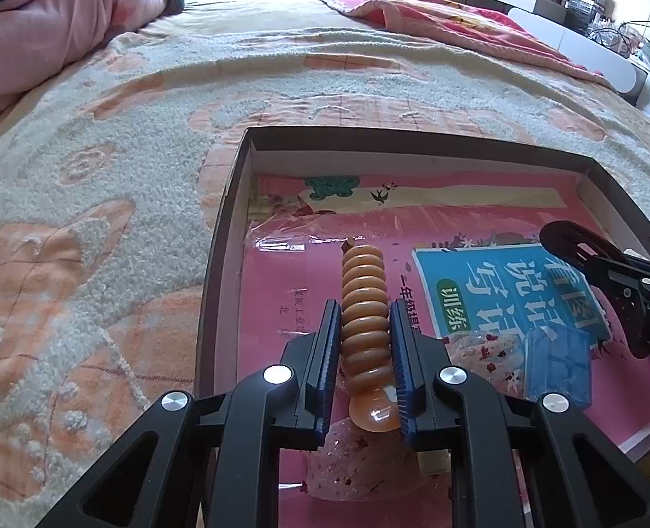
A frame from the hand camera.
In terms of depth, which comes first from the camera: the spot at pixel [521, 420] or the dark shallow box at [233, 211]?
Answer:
The spot at pixel [521, 420].
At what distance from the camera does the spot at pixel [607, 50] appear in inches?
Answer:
38.0 in.
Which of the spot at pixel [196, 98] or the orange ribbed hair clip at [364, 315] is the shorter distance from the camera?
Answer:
The orange ribbed hair clip at [364, 315].
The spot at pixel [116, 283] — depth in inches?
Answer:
6.6 in.
